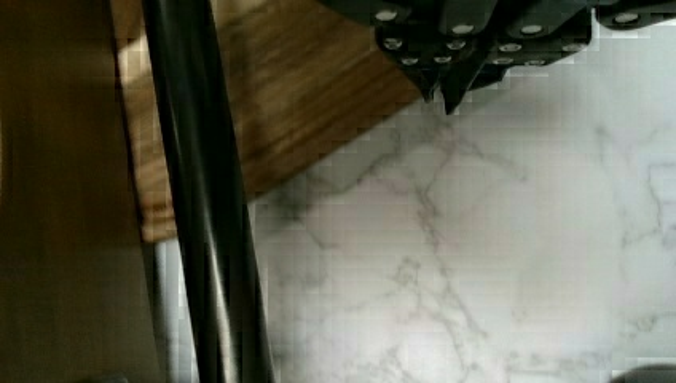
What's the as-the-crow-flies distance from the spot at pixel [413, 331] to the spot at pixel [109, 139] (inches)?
That's roughly 6.1 inches.

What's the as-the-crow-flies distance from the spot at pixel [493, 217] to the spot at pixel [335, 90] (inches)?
That's roughly 3.6 inches.

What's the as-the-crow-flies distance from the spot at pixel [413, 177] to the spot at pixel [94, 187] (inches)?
That's roughly 5.2 inches.

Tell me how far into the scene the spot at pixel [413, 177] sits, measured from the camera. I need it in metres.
It's 0.229 metres away.

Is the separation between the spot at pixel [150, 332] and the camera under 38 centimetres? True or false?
True

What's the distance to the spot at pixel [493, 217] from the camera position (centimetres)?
It's roughly 22.4 centimetres from the lens.

